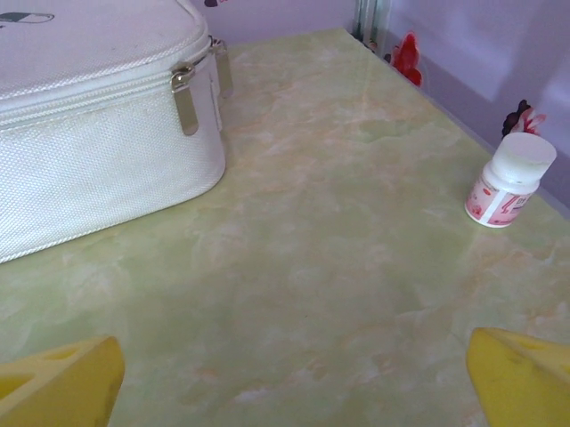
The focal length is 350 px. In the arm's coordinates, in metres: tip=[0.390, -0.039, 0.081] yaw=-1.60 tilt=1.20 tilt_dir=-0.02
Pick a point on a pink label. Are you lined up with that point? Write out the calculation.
Pink label: at (510, 206)
Spot straight below the gripper: (299, 419)
Offset right in the image ≈ 0.122 m
Offset up in the image ≈ 0.098 m
Image right, in the arm's axes = (cos(yaw), sin(yaw)) = (cos(-1.60), sin(-1.60)) = (-0.029, -1.000)
Image up, in the arm's axes = (-sin(yaw), cos(yaw)) = (1.000, -0.029)
Move = offset right × image right + offset up × image up = 0.122 × (-0.029, -1.000) + 0.098 × (1.000, -0.029) = (0.094, -0.125) m
New position = tip + move = (0.390, -0.039) + (0.094, -0.125) = (0.484, -0.164) m
Length of the move = √(0.094² + (-0.125)²) = 0.156 m
Lined up (within 0.02 m)? 0.156 ≥ 0.02, so no
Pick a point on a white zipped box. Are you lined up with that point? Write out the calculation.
White zipped box: at (98, 116)
Spot straight below the gripper: (299, 419)
Offset right in the image ≈ -0.090 m
Offset up in the image ≈ 0.108 m
Image right, in the arm's axes = (cos(yaw), sin(yaw)) = (cos(-1.60), sin(-1.60)) = (-0.029, -1.000)
Image up, in the arm's axes = (-sin(yaw), cos(yaw)) = (1.000, -0.029)
Move = offset right × image right + offset up × image up = -0.090 × (-0.029, -1.000) + 0.108 × (1.000, -0.029) = (0.111, 0.087) m
New position = tip + move = (0.390, -0.039) + (0.111, 0.087) = (0.501, 0.048) m
Length of the move = √(0.111² + 0.087²) = 0.141 m
Lined up (within 0.02 m)? 0.141 ≥ 0.02, so no
